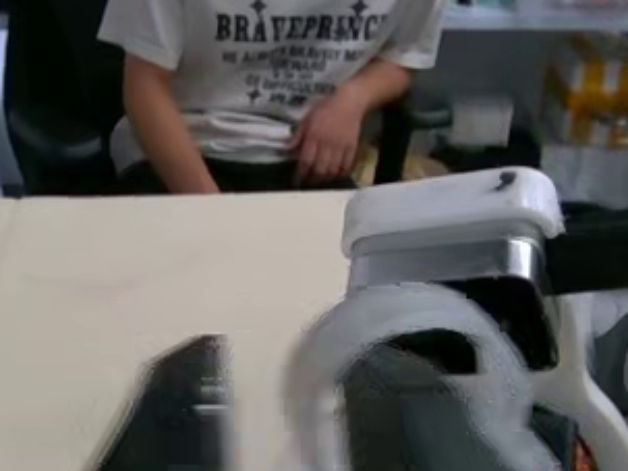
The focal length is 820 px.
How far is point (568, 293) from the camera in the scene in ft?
0.59

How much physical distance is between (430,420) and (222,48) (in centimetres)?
115.4

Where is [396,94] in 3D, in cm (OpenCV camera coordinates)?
(12.6, -22.0, 134.5)

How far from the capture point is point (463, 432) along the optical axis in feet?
0.26

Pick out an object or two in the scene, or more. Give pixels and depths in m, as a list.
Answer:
- seated person (291,1): 1.174 m

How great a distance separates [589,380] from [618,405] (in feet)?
0.33

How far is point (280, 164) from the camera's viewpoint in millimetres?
1258

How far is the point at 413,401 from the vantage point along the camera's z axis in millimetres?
82

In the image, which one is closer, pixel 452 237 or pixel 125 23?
pixel 452 237

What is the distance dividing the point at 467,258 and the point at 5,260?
51.9 centimetres

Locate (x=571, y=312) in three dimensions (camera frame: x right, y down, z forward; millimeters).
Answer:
(55, 17, 186)

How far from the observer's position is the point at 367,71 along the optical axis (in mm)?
1306

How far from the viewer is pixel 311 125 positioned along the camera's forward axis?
1.24m

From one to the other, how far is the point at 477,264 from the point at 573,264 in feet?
0.06

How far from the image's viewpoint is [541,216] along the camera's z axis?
0.17m

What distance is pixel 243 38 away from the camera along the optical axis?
118.7 centimetres
